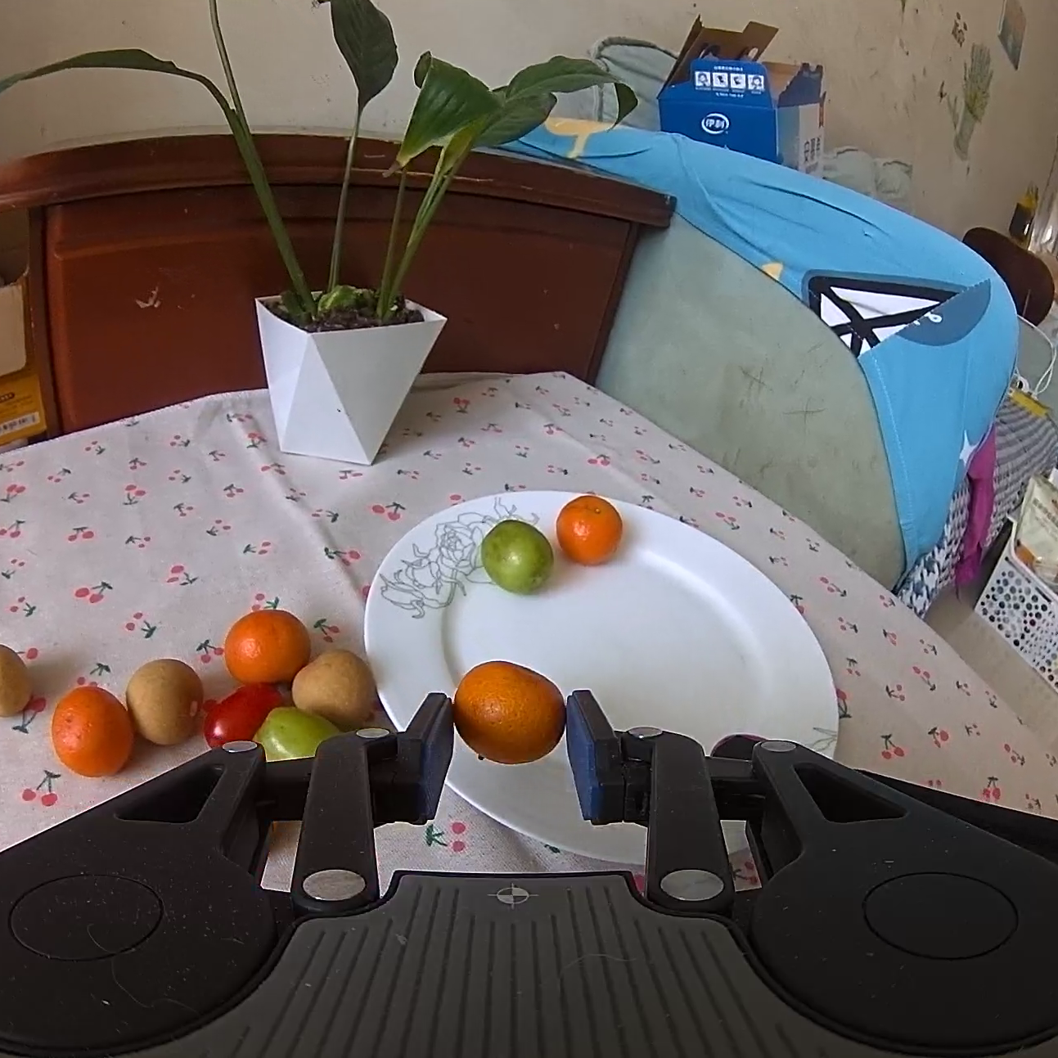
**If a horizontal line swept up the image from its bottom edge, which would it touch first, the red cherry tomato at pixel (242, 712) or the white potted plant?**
the red cherry tomato

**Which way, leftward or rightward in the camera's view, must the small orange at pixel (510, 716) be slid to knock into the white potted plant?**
leftward

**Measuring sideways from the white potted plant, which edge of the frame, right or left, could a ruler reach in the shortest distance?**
left

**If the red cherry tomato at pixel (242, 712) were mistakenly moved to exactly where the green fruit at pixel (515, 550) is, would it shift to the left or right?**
right

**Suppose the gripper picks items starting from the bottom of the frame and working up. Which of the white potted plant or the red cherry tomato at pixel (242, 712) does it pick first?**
the red cherry tomato

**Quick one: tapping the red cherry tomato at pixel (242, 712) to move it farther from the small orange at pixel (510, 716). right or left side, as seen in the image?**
right

